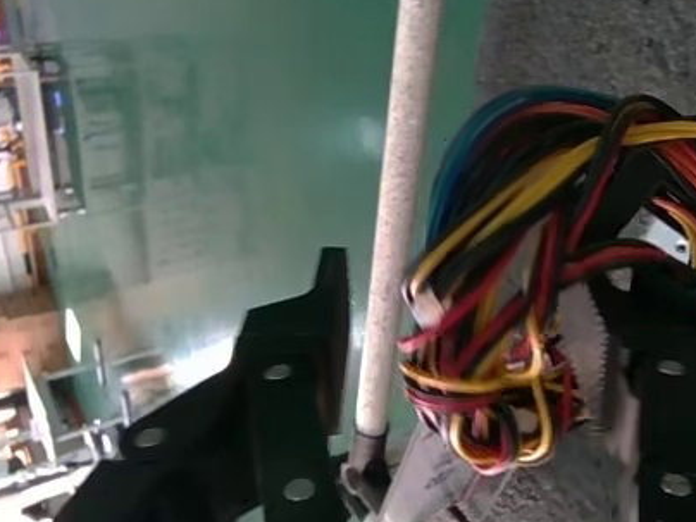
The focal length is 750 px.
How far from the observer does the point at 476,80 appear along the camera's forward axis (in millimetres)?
523

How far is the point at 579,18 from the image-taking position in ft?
1.457

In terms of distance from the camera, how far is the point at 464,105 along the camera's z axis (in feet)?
1.753

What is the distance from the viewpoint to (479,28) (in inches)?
19.99

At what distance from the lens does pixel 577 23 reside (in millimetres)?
447

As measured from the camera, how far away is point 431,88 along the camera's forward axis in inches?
19.55

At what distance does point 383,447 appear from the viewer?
0.664 metres
